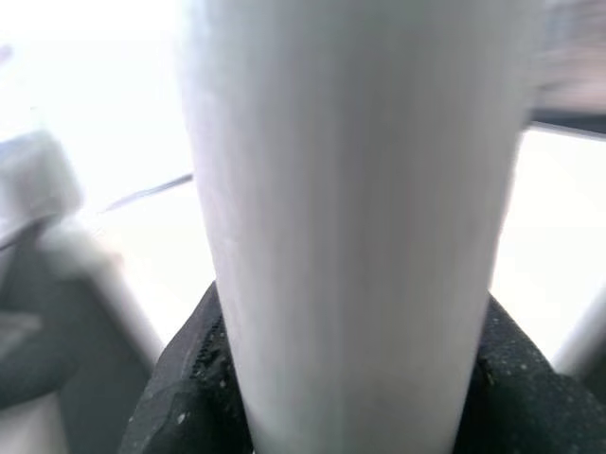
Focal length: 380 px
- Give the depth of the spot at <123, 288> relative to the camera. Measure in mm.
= 268
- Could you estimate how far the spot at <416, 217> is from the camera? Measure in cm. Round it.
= 5
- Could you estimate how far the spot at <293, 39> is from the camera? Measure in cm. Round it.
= 4
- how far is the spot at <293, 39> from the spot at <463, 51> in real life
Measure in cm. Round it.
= 2
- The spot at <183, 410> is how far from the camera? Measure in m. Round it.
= 0.05
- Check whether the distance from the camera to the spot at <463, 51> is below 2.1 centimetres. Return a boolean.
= false
